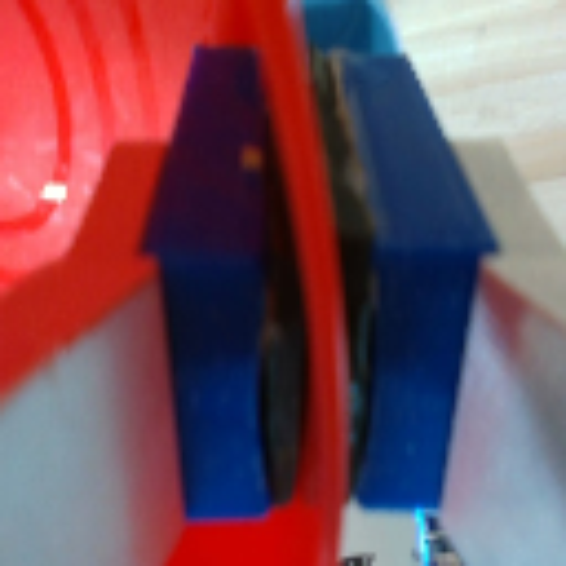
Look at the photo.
What's the camera depth reading for the surface at (546, 192)? [inches] Tell me briefly.
Somewhere near 16 inches.
Report the point-to-point distance between the surface at (453, 50) and the surface at (488, 126). [inches] Answer in a sentence.
That's roughly 2 inches.
need distance the surface at (546, 192) to the surface at (453, 108)
[inches] Tell me briefly.
Somewhere around 4 inches.
How far into the scene is the surface at (488, 126), counting from the camera? [inches] Tell me briefly.
15 inches, roughly.
